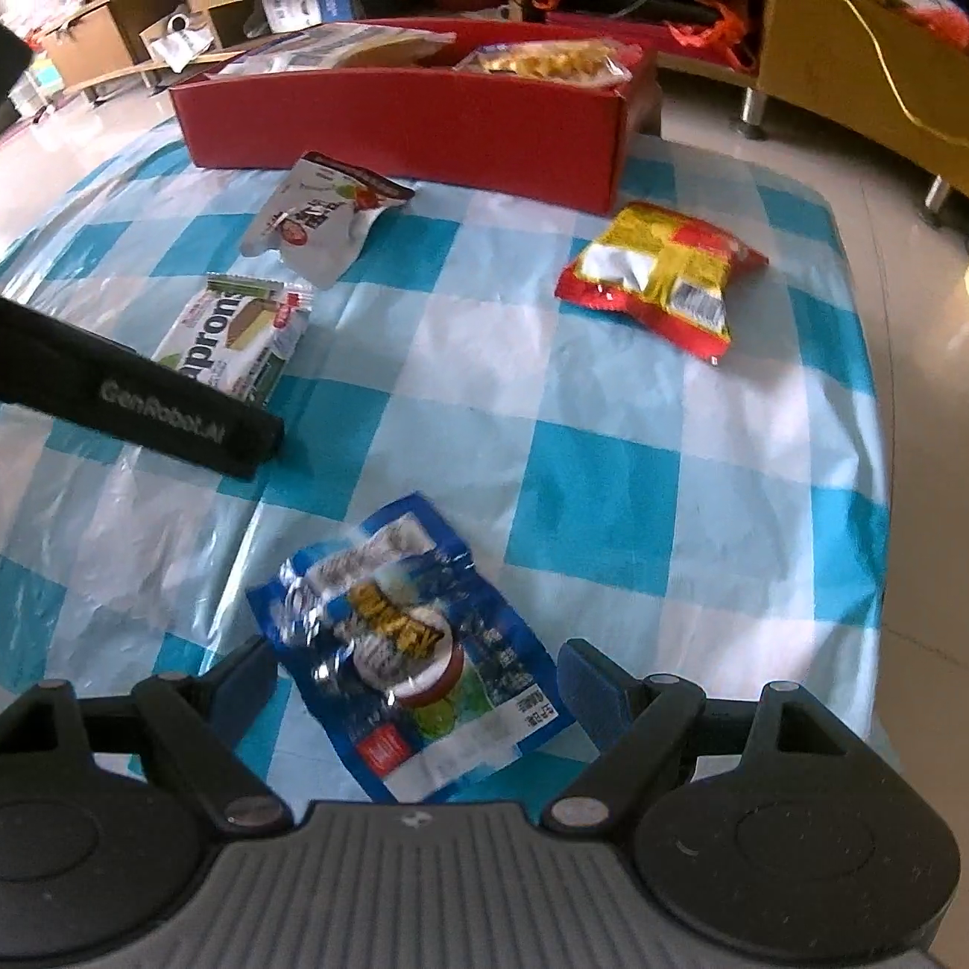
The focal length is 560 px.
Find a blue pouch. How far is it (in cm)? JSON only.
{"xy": [429, 684], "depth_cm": 13.7}
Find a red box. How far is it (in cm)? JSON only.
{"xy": [537, 139], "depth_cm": 21.7}
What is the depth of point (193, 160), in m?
0.31
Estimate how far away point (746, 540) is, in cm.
16.9
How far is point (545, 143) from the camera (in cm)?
21.7
